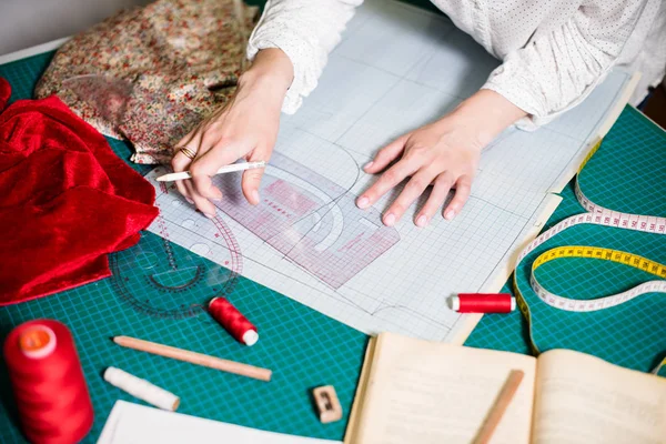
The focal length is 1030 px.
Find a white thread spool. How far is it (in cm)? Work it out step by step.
Pixel: (142, 389)
Endpoints: (104, 371), (178, 405)
Apparent span = sqrt((178 - 104)^2 + (405 - 371)^2) = 81 px
Physical span ≈ 7.6 cm
Depth = focal length * physical span / apparent span = 1030 * 7.6 / 81 = 96.6 cm
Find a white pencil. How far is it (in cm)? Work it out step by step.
Pixel: (219, 171)
Endpoints: (158, 179), (265, 163)
Apparent span = sqrt((265 - 158)^2 + (179 - 163)^2) = 108 px
Physical span ≈ 11.8 cm
Depth = focal length * physical span / apparent span = 1030 * 11.8 / 108 = 112.5 cm
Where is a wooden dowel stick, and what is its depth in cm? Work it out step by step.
Pixel: (194, 357)
Endpoints: (113, 339), (270, 376)
Apparent span = sqrt((270 - 113)^2 + (376 - 339)^2) = 161 px
Physical span ≈ 15.5 cm
Depth = focal length * physical span / apparent span = 1030 * 15.5 / 161 = 99.2 cm
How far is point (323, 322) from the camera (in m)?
1.045
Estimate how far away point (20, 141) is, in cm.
115.4
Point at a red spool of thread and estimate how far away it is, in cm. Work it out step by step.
Pixel: (483, 303)
Endpoints: (451, 303), (515, 303)
Apparent span = 515 - 451 = 64 px
Physical span ≈ 6.5 cm
Depth = focal length * physical span / apparent span = 1030 * 6.5 / 64 = 104.6 cm
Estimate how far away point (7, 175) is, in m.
1.118
